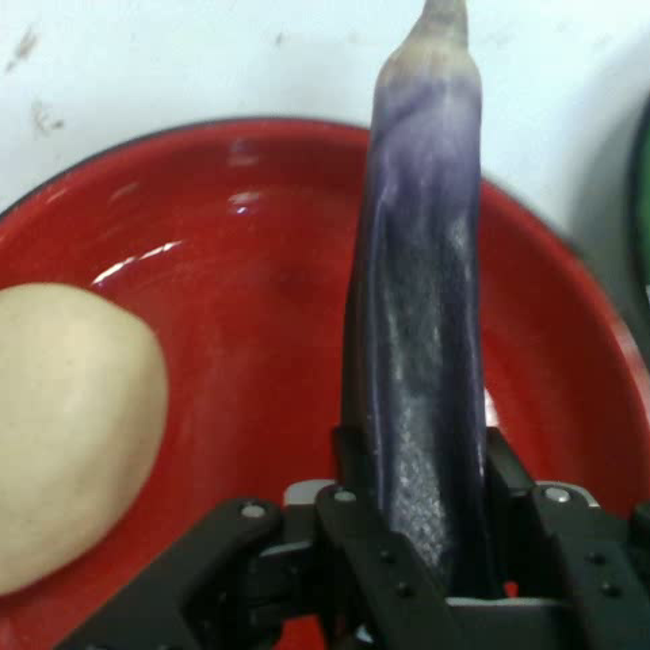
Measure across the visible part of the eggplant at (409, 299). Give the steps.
Real span: about 2.8 cm
Opposite edges: (347, 302), (477, 297)
Span in pixels = sqrt((477 - 347)^2 + (302 - 297)^2) = 130 px
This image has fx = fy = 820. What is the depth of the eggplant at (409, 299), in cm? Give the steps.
Depth = focal length * real span / span in pixels = 820 * 2.8 / 130 = 17.7 cm
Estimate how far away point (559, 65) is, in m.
0.333
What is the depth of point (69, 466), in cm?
22.9
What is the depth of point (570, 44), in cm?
33.6
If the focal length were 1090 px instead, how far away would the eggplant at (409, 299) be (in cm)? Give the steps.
Depth = focal length * real span / span in pixels = 1090 * 2.8 / 130 = 23.5 cm
